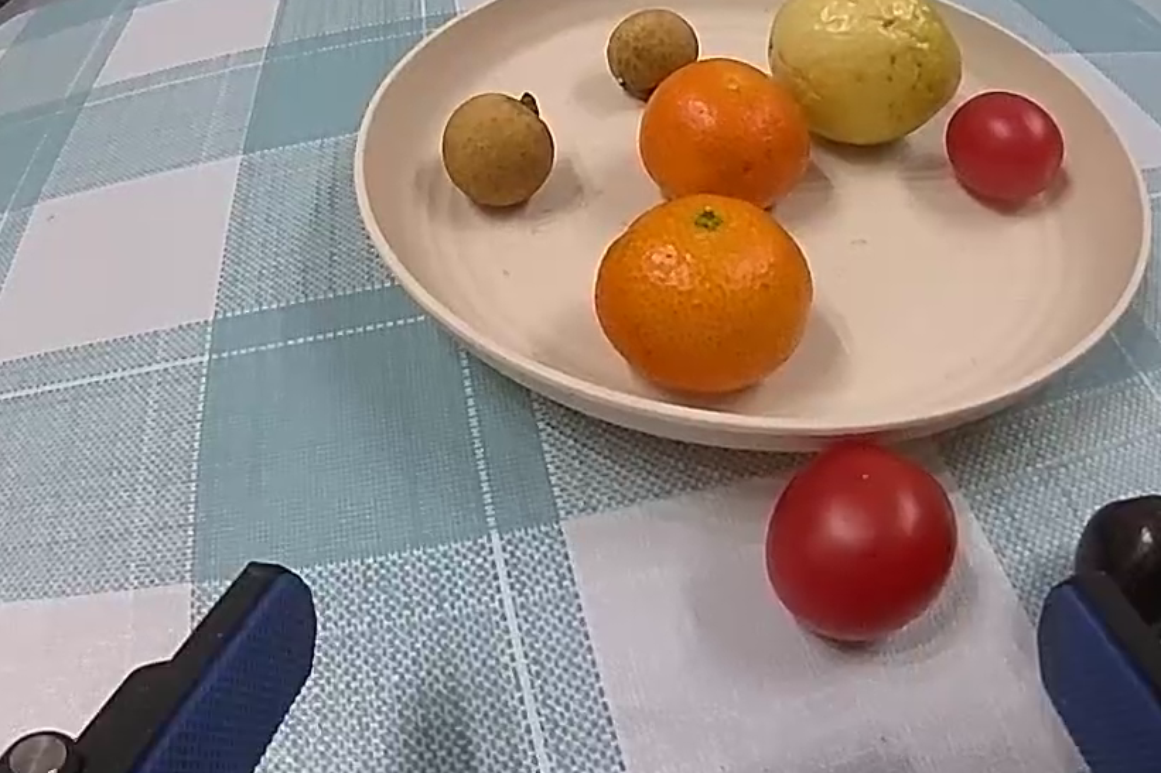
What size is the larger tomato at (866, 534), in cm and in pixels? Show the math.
True size ≈ 3.8 cm
Endpoints: (804, 628), (915, 461)
Apparent size = √((915 − 804)² + (628 − 461)²) = 201 px
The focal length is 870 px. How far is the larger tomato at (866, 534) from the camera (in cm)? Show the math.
Depth = focal length × true size / apparent size = 870 × 3.8 / 201 = 16.4 cm
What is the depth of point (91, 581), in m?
0.166
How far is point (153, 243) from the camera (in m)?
0.250
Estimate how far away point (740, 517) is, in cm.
19.0
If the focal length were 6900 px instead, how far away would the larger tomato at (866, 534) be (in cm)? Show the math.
Depth = focal length × true size / apparent size = 6900 × 3.8 / 201 = 130.4 cm
